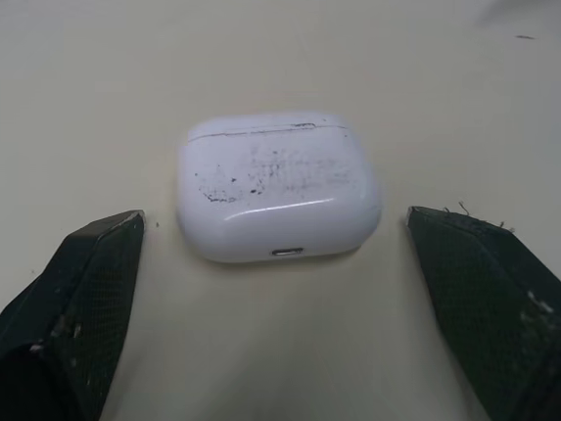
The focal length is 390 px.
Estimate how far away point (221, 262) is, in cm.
10.1
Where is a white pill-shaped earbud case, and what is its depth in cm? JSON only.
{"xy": [277, 186], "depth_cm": 8.9}
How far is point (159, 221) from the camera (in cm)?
10.6
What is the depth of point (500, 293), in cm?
6.5
